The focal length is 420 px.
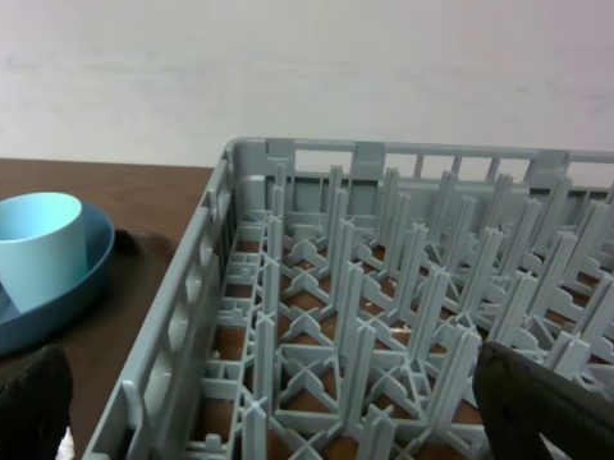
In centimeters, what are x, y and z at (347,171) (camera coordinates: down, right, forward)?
(-6.3, 4.2, 45.5)

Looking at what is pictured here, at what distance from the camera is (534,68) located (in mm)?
538

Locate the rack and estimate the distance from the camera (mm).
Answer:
(369, 331), 227 mm

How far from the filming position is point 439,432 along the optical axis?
254 millimetres

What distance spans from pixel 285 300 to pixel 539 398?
29.3 cm

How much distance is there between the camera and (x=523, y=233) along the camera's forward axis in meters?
0.403

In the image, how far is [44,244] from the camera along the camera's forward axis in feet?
0.886

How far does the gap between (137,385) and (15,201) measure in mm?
231

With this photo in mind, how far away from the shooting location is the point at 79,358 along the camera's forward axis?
0.291 m

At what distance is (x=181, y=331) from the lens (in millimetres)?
233

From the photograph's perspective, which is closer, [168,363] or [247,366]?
[168,363]

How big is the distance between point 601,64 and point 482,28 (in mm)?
152

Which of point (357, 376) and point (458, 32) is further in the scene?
point (458, 32)

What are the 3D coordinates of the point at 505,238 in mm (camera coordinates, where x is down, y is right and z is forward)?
(8, 199, 441)

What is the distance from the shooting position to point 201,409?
0.864 ft

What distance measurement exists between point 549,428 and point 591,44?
0.593 m

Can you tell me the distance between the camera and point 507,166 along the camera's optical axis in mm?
487

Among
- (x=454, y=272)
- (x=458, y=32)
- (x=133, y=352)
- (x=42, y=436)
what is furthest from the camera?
(x=458, y=32)
